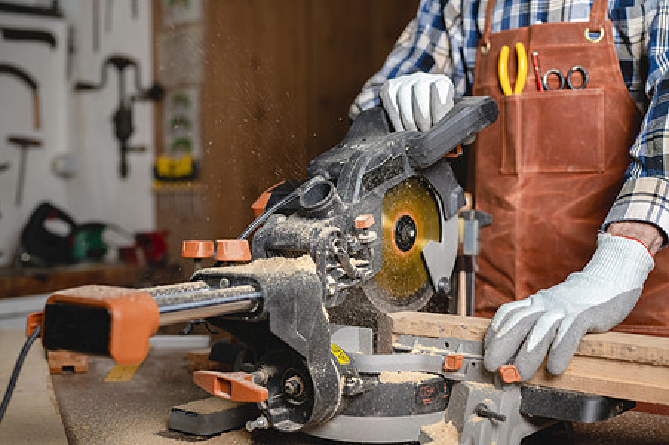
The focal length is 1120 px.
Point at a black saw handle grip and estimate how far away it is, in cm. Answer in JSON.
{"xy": [451, 129], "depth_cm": 144.9}
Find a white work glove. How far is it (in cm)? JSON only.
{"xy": [568, 310], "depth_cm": 131.0}
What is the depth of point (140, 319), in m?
1.084
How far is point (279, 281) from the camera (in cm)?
122.7
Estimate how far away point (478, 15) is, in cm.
179.7
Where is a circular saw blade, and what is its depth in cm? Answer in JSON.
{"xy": [405, 248], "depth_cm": 143.9}
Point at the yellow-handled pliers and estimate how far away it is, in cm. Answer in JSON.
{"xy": [518, 70], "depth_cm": 170.9}
